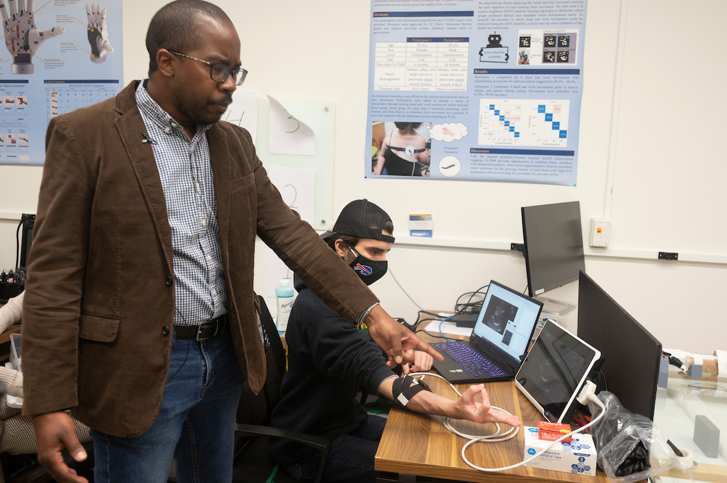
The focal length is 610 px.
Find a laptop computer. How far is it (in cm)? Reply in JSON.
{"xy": [491, 338], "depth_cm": 195.1}
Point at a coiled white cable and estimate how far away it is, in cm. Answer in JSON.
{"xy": [511, 431], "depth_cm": 142.2}
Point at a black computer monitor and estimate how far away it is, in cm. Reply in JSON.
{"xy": [620, 347], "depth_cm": 144.4}
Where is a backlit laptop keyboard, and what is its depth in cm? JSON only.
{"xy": [469, 359], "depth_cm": 188.7}
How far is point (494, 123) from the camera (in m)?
2.47
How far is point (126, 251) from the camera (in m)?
1.12
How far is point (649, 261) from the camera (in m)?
2.42
